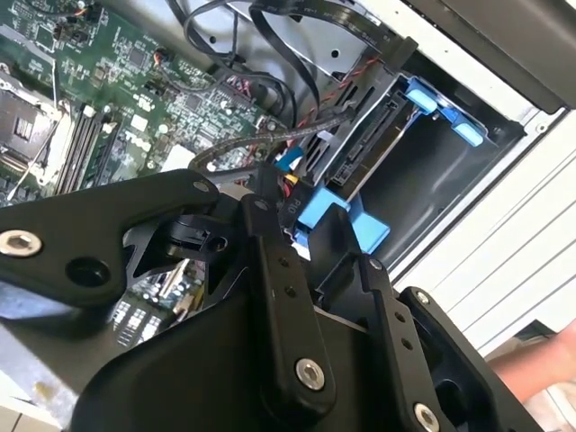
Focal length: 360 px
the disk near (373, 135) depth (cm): 19.7
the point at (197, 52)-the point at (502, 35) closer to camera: point at (502, 35)
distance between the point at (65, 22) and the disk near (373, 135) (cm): 28.3
